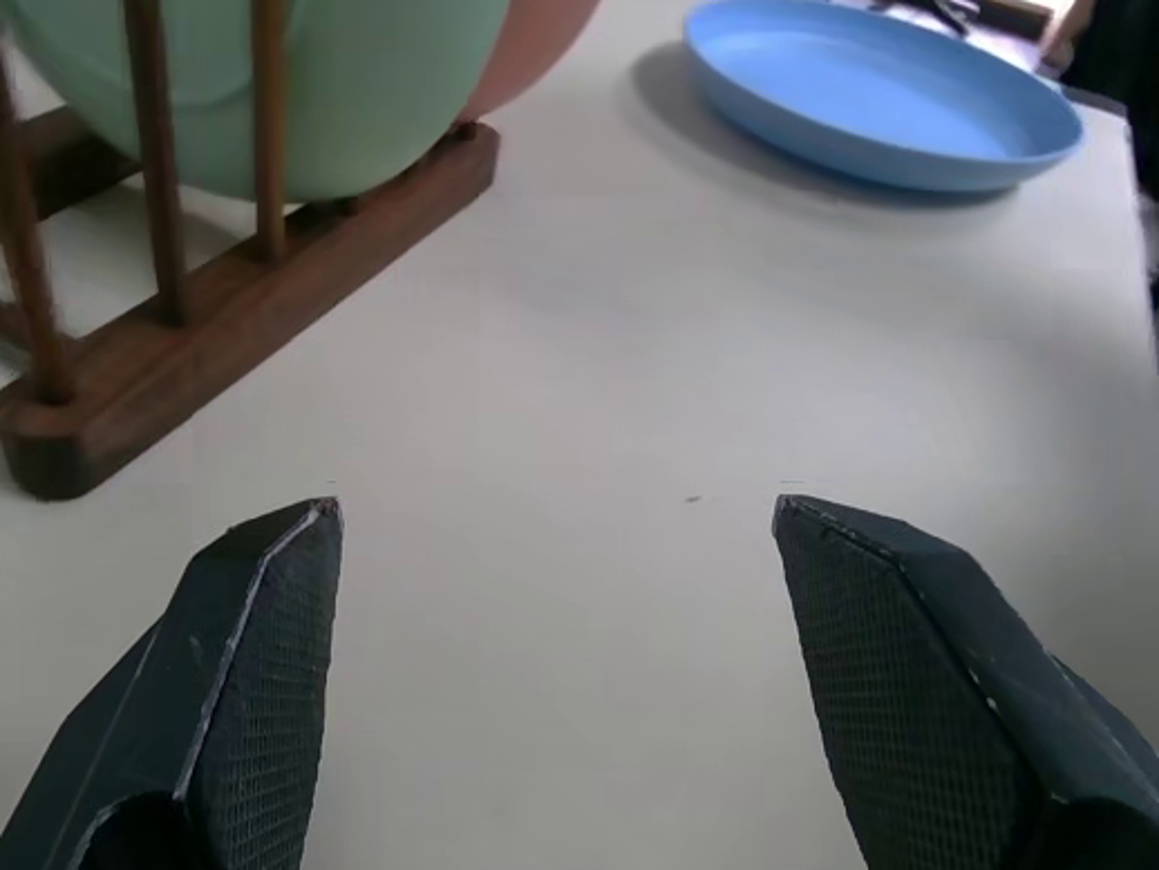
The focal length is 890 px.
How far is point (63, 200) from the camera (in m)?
0.28
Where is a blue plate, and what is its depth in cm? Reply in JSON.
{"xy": [878, 99], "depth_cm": 46.6}
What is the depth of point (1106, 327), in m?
0.34
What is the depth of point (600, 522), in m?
0.22
